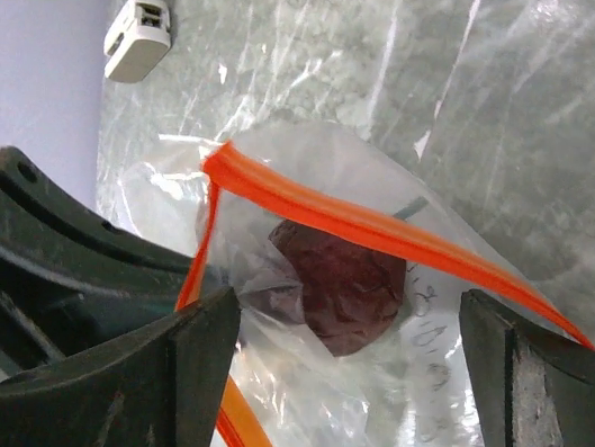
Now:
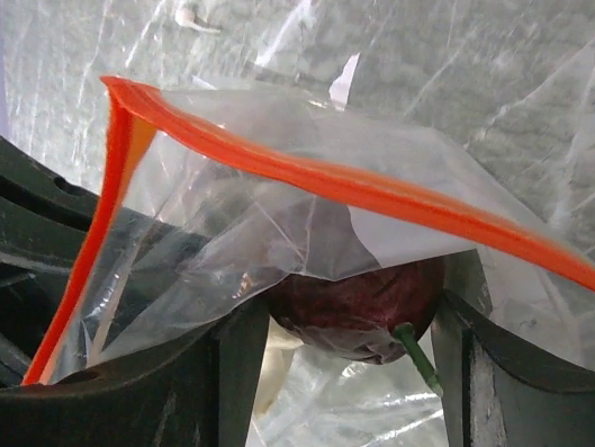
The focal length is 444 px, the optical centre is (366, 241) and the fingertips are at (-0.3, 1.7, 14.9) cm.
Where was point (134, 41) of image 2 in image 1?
[207, 143]
